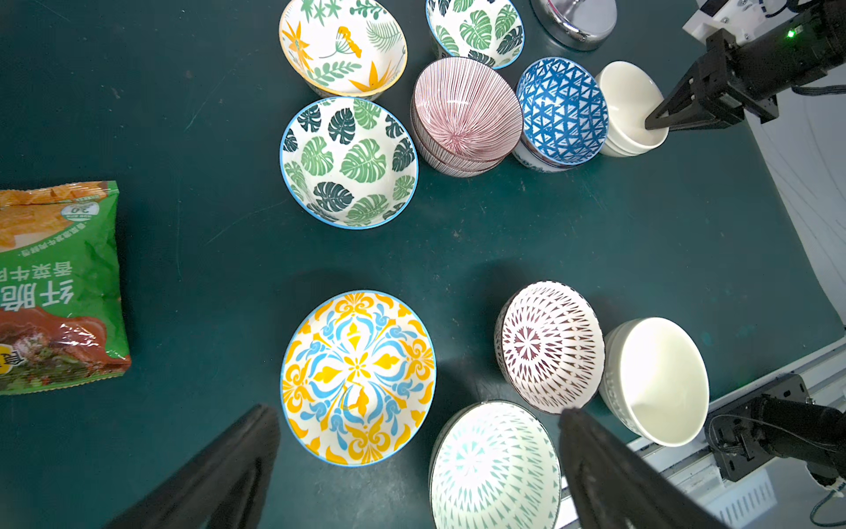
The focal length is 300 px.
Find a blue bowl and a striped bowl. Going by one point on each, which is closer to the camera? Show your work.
Blue bowl: at (560, 106), depth ≈ 36.4 cm
Striped bowl: at (465, 109), depth ≈ 33.1 cm
Depths: 33.1 < 36.4
Closer: striped bowl
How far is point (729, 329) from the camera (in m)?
0.413
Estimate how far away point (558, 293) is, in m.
0.298
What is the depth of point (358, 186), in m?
0.306
